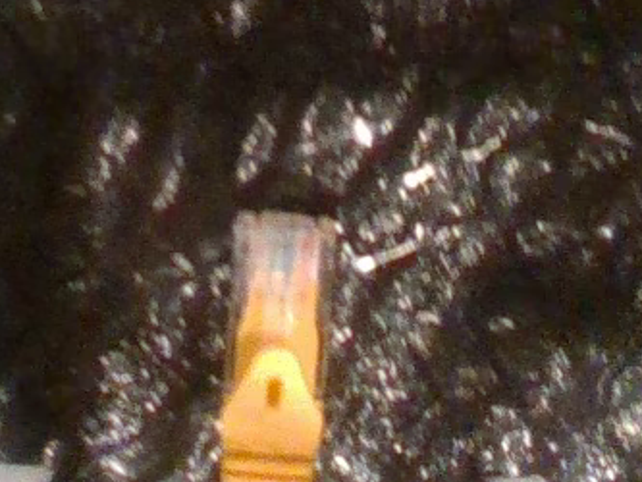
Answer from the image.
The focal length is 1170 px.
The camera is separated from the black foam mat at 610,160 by 13.5 cm.
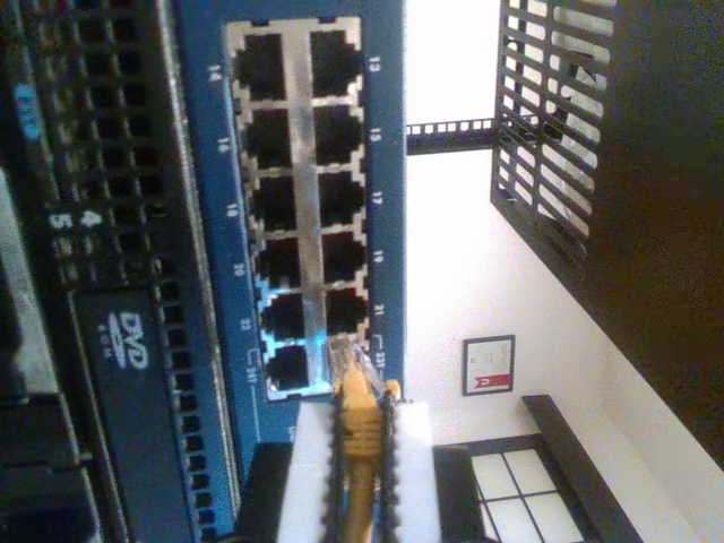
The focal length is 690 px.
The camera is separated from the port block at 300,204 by 14.8 cm.
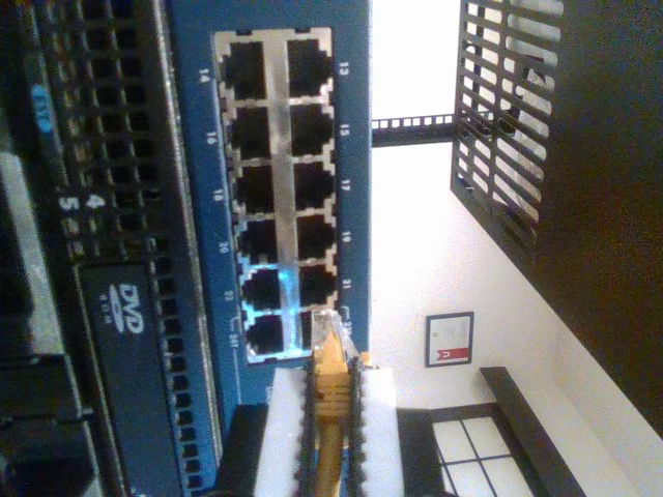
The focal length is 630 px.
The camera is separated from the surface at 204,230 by 15.5 cm.
